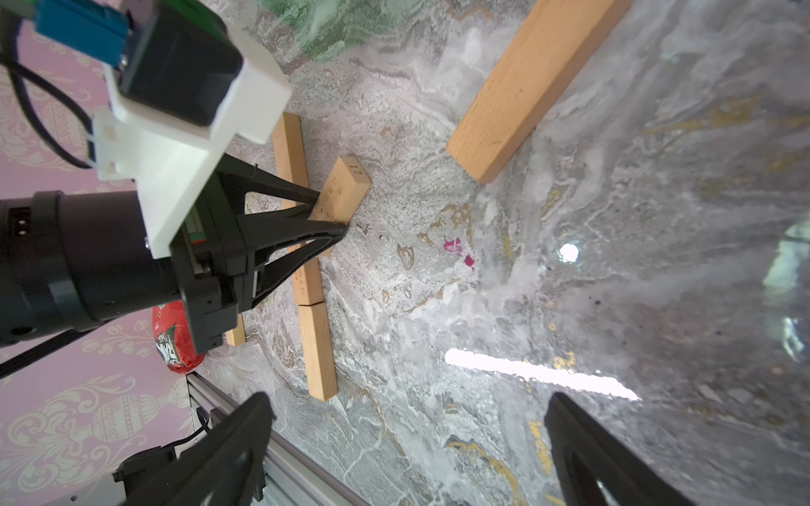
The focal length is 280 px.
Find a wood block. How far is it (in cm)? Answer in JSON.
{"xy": [347, 185], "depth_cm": 18.8}
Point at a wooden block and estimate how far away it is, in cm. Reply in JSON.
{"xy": [563, 30], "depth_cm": 10.1}
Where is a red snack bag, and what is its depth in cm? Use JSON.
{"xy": [173, 336], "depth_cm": 48.9}
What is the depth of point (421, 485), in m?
0.19
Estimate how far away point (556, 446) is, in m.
0.09
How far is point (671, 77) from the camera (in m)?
0.10
